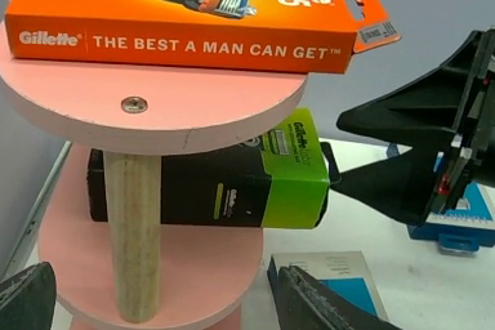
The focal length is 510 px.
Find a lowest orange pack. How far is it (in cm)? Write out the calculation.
Location: (89, 3)
Edge pixels: (10, 0), (387, 19)
Size in the image = sqrt((387 - 10)^2 + (19 - 0)^2) = 377 px
Actual size: about 19.6 cm
Distance from the camera = focal length * actual size / size in the image = 510 * 19.6 / 377 = 26.5 cm
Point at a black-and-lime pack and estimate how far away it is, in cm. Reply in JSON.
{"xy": [267, 182], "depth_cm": 37.9}
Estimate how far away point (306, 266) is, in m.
0.59
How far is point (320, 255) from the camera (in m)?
0.61
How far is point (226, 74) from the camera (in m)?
0.26
